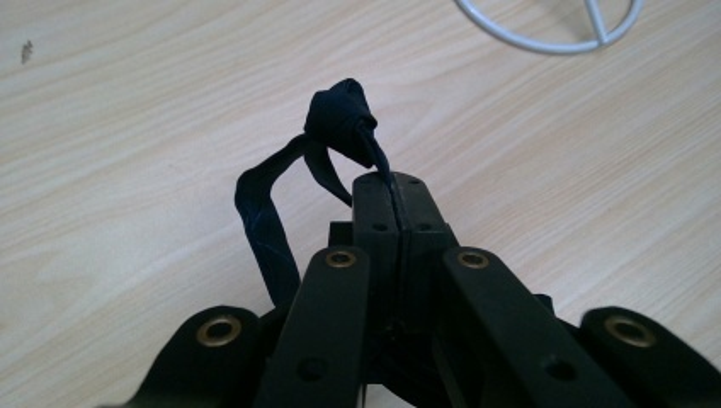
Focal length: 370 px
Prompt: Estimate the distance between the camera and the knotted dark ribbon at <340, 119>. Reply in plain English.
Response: The estimated depth of the knotted dark ribbon at <340, 119> from the camera is 4.9 inches.

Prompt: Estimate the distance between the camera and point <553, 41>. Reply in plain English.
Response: The estimated depth of point <553, 41> from the camera is 9.3 inches.

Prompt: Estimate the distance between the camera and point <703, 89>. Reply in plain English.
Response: The estimated depth of point <703, 89> from the camera is 9.1 inches.

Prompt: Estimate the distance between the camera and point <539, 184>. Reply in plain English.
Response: The estimated depth of point <539, 184> from the camera is 8.0 inches.

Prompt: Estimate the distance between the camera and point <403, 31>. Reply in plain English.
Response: The estimated depth of point <403, 31> from the camera is 9.1 inches.

